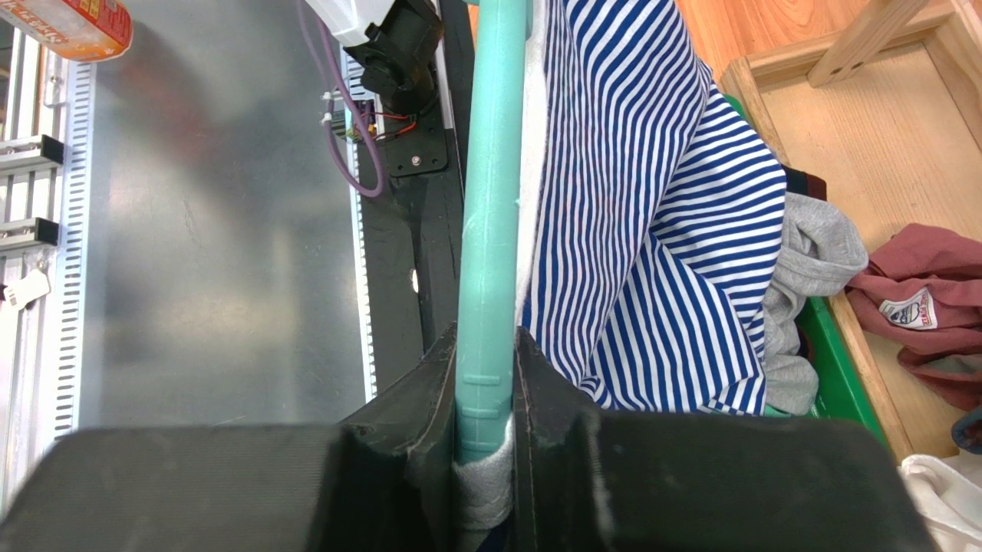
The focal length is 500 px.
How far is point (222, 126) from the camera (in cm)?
61.9
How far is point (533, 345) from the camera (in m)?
0.12
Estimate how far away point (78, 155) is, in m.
0.63
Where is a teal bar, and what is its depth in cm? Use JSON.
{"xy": [489, 248], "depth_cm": 10.4}
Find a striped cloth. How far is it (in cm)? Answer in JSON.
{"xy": [683, 267], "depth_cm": 33.8}
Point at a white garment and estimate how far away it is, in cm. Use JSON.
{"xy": [942, 481], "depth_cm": 35.3}
